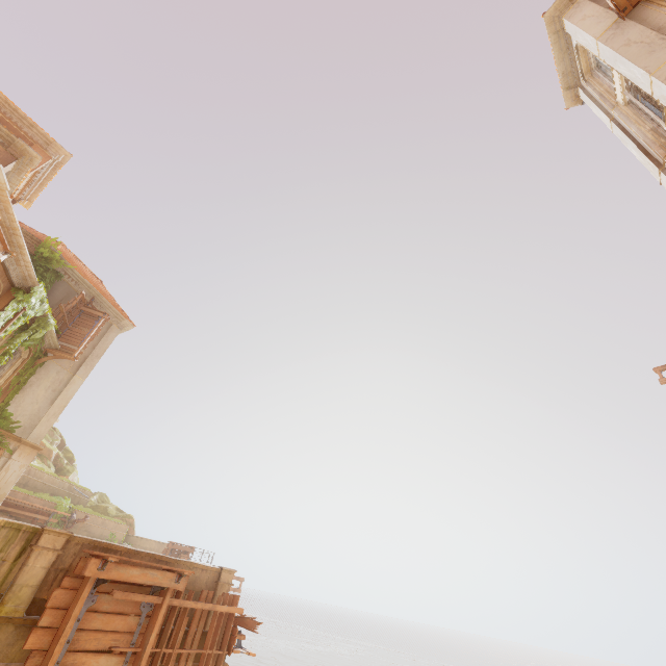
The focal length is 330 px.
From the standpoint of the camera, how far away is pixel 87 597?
7.43 meters

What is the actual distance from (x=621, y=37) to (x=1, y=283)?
72.5 ft

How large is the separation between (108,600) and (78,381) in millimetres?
15081

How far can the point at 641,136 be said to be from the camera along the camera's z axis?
10266 millimetres

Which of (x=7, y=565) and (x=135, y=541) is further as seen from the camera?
(x=135, y=541)

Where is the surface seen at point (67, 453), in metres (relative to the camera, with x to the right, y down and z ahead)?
(-29.49, 13.33, 36.94)

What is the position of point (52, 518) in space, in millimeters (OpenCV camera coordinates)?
(-18015, 11932, 21391)

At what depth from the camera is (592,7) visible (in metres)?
11.4

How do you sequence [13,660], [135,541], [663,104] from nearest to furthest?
[13,660], [663,104], [135,541]

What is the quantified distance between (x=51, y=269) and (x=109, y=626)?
17406mm

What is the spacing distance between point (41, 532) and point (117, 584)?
2.17 metres

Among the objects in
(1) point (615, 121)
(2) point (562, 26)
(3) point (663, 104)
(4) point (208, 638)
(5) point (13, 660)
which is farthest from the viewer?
(2) point (562, 26)

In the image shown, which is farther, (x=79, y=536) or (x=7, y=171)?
(x=7, y=171)

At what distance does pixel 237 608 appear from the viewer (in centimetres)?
1005

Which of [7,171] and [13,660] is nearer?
[13,660]

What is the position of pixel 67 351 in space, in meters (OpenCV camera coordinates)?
(-14.36, 0.98, 17.98)

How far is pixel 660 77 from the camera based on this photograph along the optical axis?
782 centimetres

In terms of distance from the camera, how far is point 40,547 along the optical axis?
279 inches

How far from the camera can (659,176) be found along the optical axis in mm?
9703

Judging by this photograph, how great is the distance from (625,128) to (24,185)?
93.4 ft

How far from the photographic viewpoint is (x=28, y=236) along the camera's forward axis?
17078mm

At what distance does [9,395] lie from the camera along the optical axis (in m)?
15.9

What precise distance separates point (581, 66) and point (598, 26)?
3.42 meters
